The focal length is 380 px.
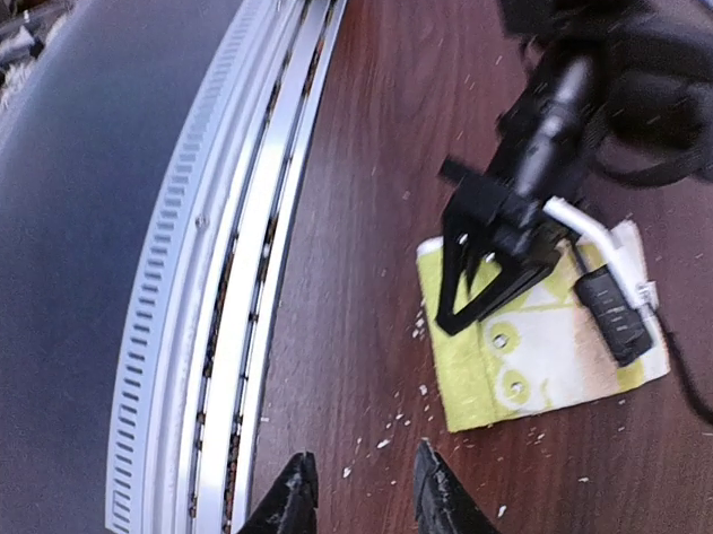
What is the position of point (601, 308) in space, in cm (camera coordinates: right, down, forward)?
(12.2, 2.1, 16.4)

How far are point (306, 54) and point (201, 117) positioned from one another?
0.12m

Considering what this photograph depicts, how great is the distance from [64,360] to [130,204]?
156 millimetres

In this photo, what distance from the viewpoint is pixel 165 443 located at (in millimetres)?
247

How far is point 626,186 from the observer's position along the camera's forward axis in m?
0.28

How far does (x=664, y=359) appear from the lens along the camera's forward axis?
0.745 ft

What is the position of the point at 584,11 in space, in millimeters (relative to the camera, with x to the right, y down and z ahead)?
(117, -132, 142)

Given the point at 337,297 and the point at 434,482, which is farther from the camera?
the point at 337,297

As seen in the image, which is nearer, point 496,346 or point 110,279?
point 496,346

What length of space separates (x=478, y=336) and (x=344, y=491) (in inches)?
5.60

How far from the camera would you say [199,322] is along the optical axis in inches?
10.76

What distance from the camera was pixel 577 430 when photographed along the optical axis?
0.770 feet

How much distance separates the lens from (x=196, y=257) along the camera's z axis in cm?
28.6

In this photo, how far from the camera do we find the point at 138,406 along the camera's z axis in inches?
10.05

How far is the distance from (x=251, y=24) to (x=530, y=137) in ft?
1.13

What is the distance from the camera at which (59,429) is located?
9.92 inches

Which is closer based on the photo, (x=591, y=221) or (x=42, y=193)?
(x=591, y=221)

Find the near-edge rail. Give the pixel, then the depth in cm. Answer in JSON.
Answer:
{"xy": [220, 335], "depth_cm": 27.1}
